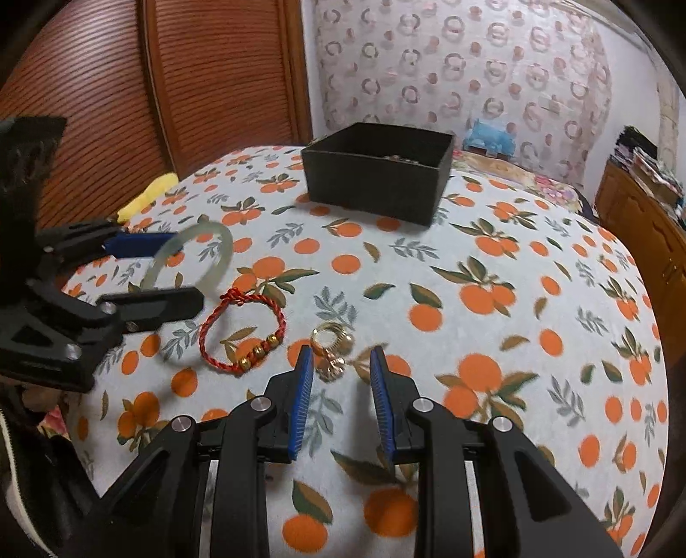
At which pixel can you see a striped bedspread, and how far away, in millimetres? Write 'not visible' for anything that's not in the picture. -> not visible
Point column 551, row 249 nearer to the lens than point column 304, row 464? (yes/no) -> No
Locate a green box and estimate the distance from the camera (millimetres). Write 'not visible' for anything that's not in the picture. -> not visible
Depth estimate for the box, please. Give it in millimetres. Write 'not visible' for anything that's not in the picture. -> 216 mm
